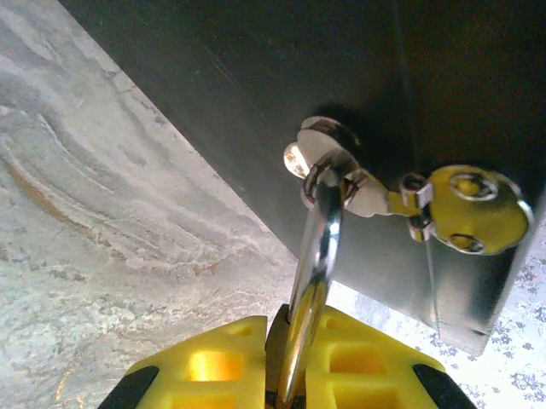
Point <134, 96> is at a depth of 8.6 centimetres.
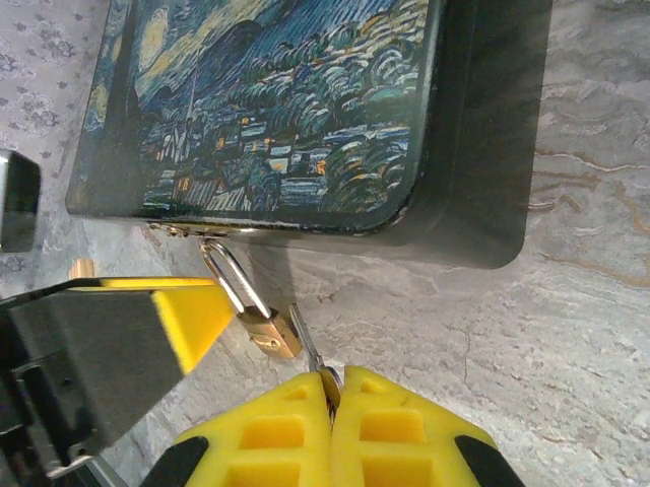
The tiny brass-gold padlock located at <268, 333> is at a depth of 19.7 centimetres.
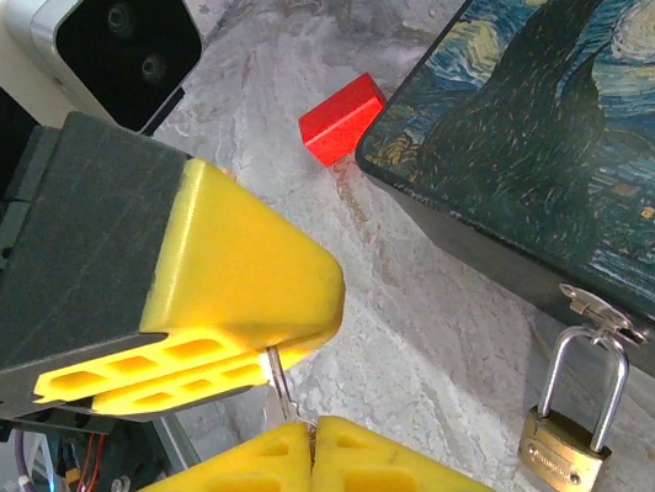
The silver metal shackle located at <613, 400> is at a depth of 16.6 centimetres.
